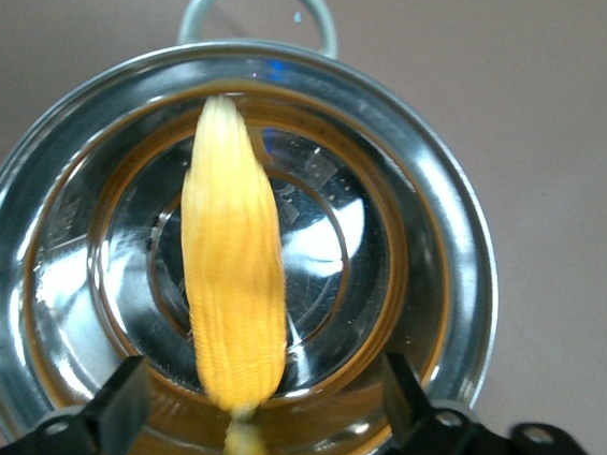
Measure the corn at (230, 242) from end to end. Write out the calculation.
Actual size ~ 16.4 cm
Edge pixels: (214, 96), (248, 405)
Size in pixels = sqrt((248 - 214)**2 + (405 - 96)**2) = 311 px
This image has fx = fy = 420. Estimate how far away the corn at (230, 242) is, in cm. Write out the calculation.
Depth = focal length * actual size / size in pixels = 420 * 16.4 / 311 = 22.1 cm
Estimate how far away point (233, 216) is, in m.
0.192
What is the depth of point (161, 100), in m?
0.188
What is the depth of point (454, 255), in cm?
20.7
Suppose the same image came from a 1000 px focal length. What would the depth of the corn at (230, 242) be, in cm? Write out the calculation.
Depth = focal length * actual size / size in pixels = 1000 * 16.4 / 311 = 52.7 cm
